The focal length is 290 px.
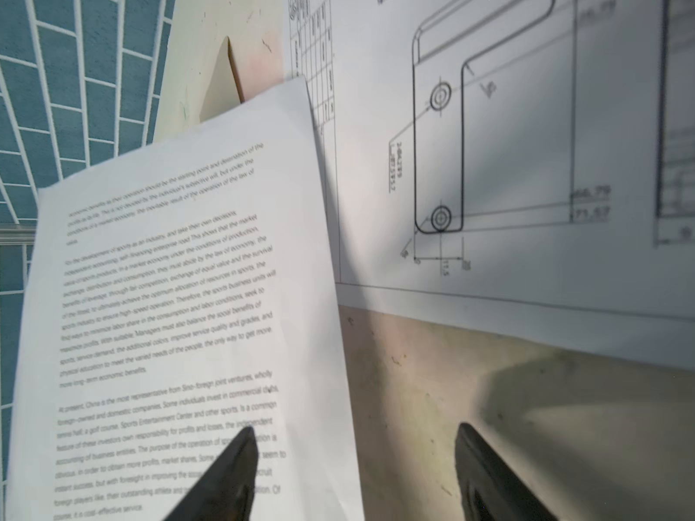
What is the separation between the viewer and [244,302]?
0.495 ft

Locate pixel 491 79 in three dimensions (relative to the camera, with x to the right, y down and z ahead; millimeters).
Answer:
(45, -53, 92)

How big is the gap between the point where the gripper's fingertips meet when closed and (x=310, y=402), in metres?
0.04

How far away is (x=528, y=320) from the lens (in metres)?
0.09

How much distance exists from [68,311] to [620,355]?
0.857 ft

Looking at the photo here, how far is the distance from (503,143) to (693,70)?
3.8 centimetres

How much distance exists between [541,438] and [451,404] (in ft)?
0.10

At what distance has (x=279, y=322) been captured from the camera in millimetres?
143

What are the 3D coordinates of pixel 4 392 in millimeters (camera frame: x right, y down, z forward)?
(-673, 242, 569)

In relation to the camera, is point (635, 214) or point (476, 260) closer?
point (635, 214)

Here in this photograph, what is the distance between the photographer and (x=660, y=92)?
0.215ft

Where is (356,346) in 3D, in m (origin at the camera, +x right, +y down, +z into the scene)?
(0.005, 0.040, 0.143)

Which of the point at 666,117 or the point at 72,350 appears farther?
the point at 72,350

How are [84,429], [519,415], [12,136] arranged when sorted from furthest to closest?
[12,136] → [84,429] → [519,415]

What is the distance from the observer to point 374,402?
0.14m

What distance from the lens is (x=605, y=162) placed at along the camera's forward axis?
0.07 metres

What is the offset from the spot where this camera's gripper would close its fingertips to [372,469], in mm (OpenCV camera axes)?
(13, 42, 47)

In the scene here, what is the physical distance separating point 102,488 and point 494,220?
0.727ft

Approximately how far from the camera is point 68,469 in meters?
0.16

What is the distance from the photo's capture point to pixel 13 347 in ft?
1.97

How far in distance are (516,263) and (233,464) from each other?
0.315ft

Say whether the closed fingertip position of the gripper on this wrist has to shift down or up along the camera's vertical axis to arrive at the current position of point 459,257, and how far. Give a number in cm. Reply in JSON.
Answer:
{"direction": "up", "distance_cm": 5.4}

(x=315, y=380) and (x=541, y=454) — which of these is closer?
(x=541, y=454)

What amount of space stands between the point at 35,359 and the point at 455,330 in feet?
0.79

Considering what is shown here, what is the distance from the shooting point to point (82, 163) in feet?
1.87

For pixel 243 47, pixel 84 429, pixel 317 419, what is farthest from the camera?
pixel 243 47

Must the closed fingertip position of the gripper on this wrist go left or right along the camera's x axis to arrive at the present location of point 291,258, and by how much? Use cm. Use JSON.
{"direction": "left", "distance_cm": 2.8}
